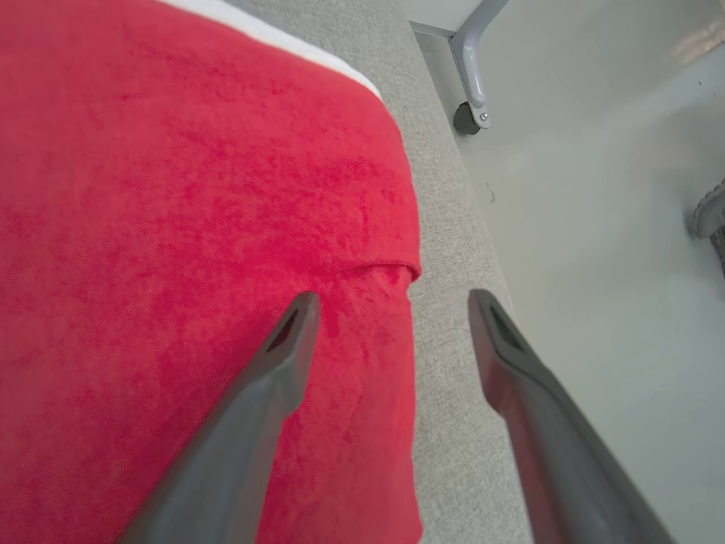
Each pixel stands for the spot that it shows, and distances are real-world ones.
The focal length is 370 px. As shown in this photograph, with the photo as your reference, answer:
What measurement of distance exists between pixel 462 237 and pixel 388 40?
0.412 ft

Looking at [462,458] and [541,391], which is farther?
[462,458]

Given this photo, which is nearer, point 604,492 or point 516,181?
point 604,492

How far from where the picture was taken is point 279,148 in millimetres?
146

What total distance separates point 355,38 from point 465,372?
186mm

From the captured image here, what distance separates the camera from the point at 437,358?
0.574 ft

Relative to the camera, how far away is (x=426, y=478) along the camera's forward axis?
15.8cm

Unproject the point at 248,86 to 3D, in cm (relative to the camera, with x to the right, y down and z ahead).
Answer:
(-4.6, -7.4, 15.1)

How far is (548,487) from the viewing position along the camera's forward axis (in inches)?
2.38

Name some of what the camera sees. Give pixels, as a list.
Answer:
- garment (120, 265)
- floor (575, 249)

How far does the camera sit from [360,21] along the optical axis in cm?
21.1

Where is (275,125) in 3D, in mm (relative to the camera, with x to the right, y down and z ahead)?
(-34, -57, 148)

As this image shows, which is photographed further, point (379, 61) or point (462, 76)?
point (462, 76)

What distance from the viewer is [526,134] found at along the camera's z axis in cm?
90.2

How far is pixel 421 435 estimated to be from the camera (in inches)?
6.35

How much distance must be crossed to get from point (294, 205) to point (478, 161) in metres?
0.794

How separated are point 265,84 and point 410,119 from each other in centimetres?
9.0

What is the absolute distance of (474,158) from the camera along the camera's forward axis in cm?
84.6
